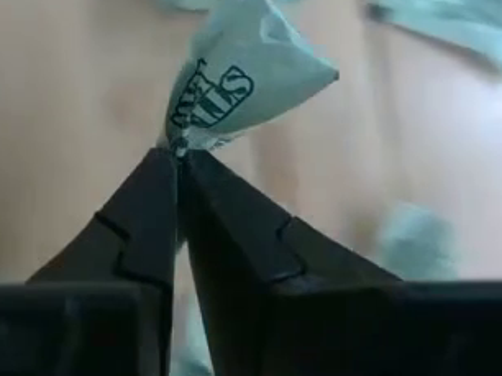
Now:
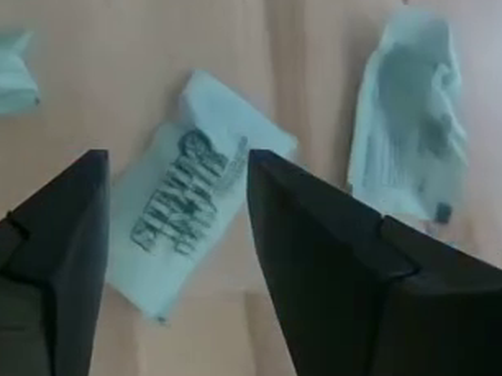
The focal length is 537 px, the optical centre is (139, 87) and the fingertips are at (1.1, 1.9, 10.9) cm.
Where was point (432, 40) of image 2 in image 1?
[430, 234]
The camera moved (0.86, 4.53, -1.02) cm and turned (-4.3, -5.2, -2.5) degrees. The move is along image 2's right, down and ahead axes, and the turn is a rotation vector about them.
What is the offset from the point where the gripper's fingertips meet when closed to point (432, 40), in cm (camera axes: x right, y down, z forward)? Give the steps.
Same point in image 1: (430, 234)
Lens distortion: small
With the camera's turn undone = (430, 234) rotated by (4.3, 5.2, 2.5) degrees = (484, 212)
Disparity in y = 212 - 40 = 172 px
Pixels from centre = 212 - 87 = 125 px
Depth = (focal length × move down - pixels from centre × move ahead) / disparity = (537 × 4.53 - 125 × (-1.02)) / 172 = (2432.61 - (-127.5)) / 172 = 2560.11 / 172 = 14.9 cm
Right of the camera = (x - centre x) × depth / focal length = (432 - 139) × 14.9 / 537 = 8.1 cm
Down from the camera = (y - centre y) × depth / focal length = (40 - 87) × 14.9 / 537 = -1.3 cm
From the fingertips = (right, down, depth) - fingertips = (8.1, -1.3, 14.9) - (1.1, 1.9, 10.9) = (7.0, -3.2, 4.0) cm
Between the fingers? no
